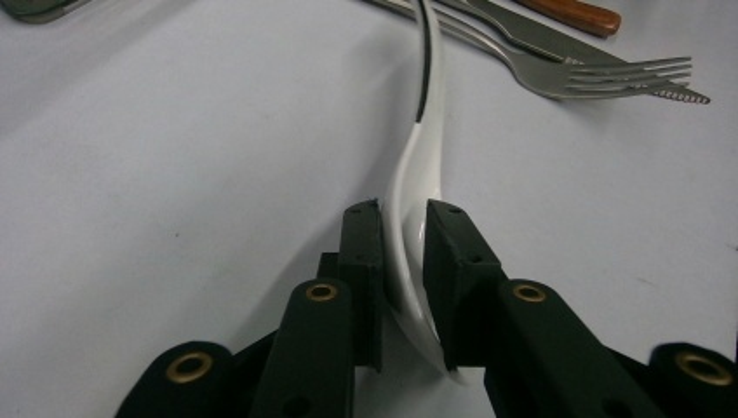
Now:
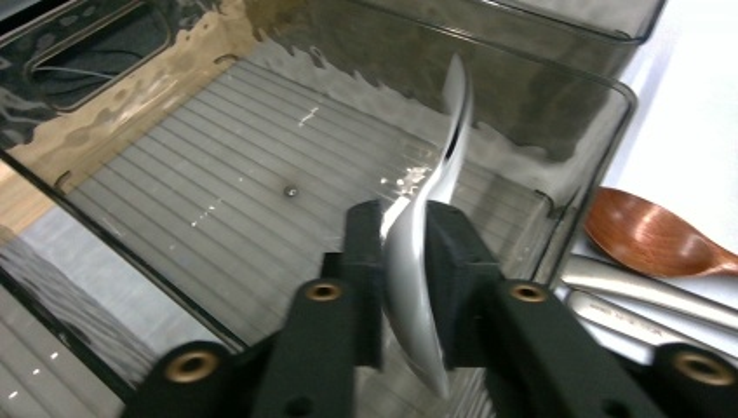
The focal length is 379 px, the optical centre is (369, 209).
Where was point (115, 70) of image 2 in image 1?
out of view
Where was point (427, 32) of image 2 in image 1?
out of view
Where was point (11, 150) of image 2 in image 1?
out of view
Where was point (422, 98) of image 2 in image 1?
out of view
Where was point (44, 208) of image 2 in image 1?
out of view
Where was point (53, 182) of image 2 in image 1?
out of view
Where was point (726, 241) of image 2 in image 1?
out of view
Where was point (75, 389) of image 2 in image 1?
out of view
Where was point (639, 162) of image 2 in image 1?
out of view
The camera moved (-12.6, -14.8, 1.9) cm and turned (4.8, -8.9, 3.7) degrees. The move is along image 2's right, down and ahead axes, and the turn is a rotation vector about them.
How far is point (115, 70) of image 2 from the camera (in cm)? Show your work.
Same point in image 1: out of view, so can't triangulate
Estimated depth ≈ 22.6 cm
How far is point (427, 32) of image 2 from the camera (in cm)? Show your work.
Same point in image 1: out of view, so can't triangulate
Estimated depth ≈ 17.9 cm
